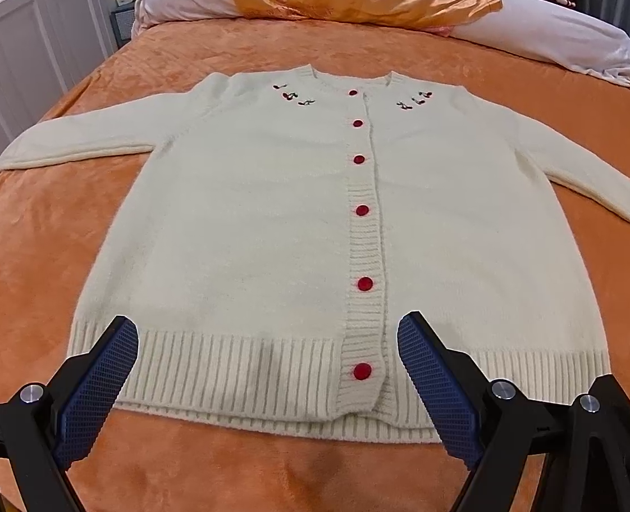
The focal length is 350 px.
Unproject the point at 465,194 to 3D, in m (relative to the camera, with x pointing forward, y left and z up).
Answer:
(0.341, -0.160, 0.061)

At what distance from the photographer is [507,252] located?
0.964 feet

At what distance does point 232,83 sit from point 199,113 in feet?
0.31

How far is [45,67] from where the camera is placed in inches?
35.83

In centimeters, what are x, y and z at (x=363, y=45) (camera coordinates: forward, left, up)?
(64.1, -11.6, 44.0)

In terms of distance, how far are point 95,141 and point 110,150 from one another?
42mm

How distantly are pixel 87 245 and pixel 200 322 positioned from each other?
0.16 meters

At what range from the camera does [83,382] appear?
68 millimetres

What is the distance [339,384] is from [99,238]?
0.27m

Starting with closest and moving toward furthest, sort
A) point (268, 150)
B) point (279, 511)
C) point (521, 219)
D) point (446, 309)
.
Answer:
1. point (279, 511)
2. point (446, 309)
3. point (521, 219)
4. point (268, 150)

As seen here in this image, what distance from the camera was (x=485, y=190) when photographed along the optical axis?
0.35 metres

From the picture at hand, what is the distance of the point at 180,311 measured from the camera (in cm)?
25.3

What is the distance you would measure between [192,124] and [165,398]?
344mm

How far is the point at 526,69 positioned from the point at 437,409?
89.1 cm

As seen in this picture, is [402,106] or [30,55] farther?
[30,55]

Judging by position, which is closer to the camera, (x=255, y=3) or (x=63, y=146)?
(x=63, y=146)

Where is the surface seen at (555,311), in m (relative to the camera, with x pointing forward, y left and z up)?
(0.254, -0.216, -0.054)

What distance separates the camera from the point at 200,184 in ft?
1.12

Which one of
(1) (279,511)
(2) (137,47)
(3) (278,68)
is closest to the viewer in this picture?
(1) (279,511)

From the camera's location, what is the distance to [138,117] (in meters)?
0.43

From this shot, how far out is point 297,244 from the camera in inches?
11.68

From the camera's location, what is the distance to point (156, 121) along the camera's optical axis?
0.42 meters
